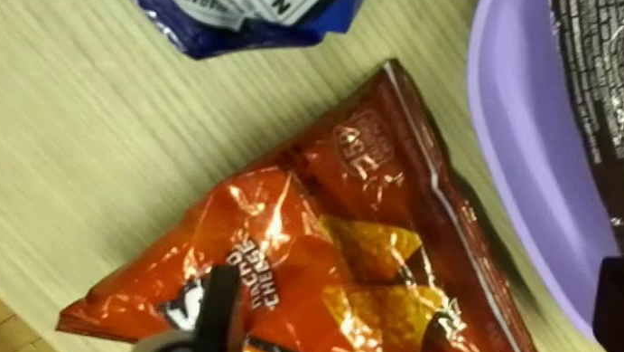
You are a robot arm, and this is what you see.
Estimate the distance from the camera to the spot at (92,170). 24.6 cm.
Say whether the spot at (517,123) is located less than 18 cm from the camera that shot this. No.
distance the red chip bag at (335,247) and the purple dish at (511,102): 8.3 cm.
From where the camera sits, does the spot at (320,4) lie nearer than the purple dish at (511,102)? Yes.
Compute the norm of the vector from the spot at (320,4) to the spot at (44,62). 11.3 cm.
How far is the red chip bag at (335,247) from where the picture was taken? 20.9 cm.
